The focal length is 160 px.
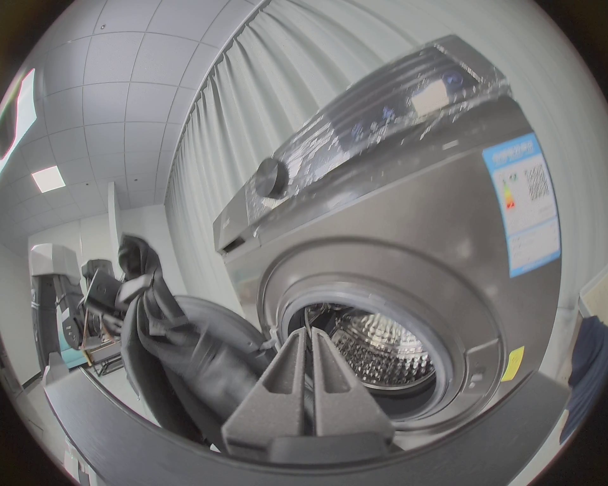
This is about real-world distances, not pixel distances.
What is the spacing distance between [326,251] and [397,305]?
10.7 cm

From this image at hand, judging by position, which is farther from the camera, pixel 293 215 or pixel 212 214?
pixel 212 214

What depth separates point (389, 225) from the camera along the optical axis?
0.15 m

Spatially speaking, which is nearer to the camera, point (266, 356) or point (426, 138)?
point (426, 138)

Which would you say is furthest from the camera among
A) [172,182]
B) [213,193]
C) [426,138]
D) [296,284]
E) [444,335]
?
[172,182]

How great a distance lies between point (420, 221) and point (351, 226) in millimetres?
70

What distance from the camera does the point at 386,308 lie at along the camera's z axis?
17.1cm

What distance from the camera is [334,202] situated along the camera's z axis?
0.18 meters

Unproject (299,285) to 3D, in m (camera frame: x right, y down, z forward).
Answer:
(-0.008, 0.071, 0.266)

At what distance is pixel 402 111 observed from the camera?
10.8 centimetres

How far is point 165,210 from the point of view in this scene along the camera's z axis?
3.20 meters

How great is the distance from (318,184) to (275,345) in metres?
0.38

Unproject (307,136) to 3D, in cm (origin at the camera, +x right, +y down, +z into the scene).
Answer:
(0.4, -13.2, 18.5)

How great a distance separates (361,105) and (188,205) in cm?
251.8

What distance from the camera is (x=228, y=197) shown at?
1.23 metres

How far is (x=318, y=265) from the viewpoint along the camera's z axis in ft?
0.75

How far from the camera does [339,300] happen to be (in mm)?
206

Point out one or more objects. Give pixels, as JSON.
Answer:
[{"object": "steel drum", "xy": [380, 355]}, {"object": "garment", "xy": [183, 367]}]
